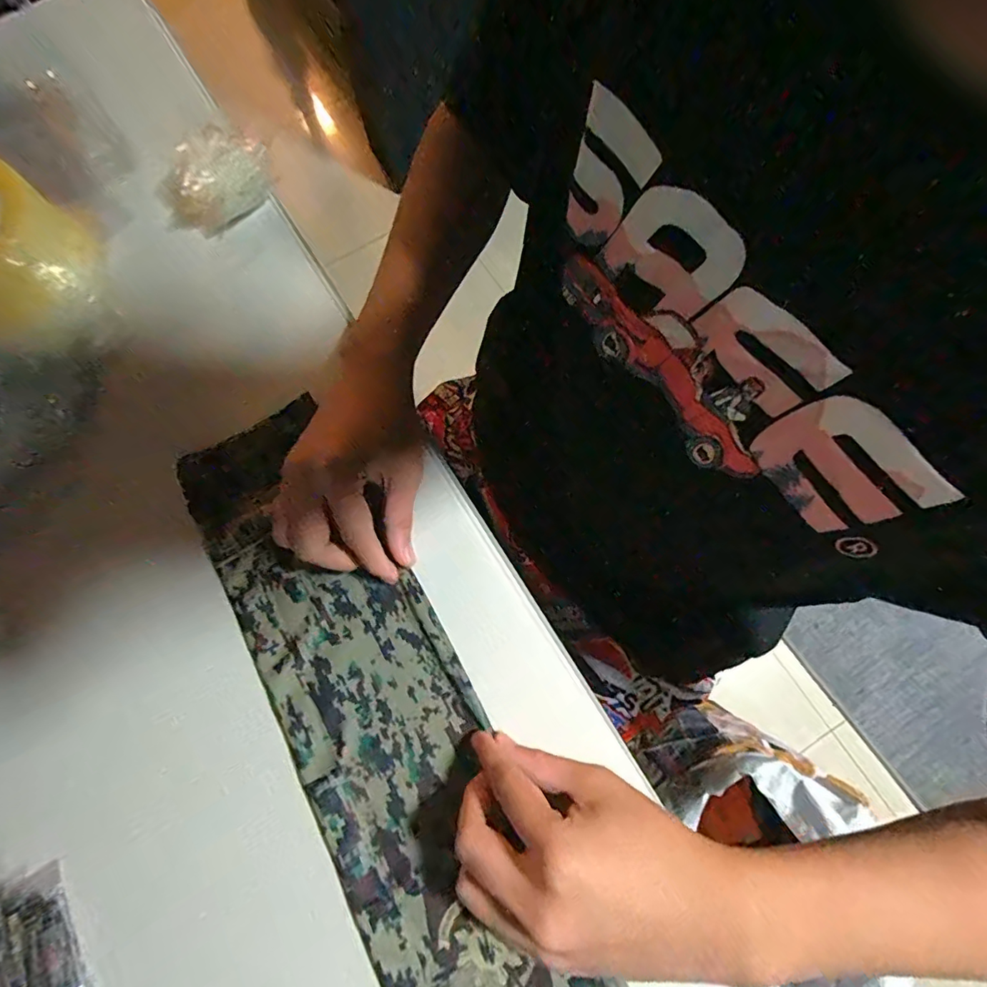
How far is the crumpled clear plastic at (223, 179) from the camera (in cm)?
40.1
